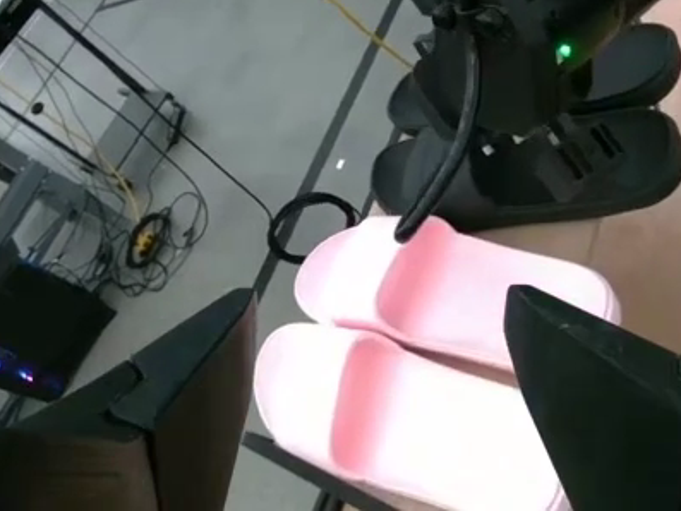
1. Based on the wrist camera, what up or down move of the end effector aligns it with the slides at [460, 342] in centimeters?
Down: 15.7 cm
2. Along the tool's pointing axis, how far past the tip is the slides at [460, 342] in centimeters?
Roughly 22.4 cm
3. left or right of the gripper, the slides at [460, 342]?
Right
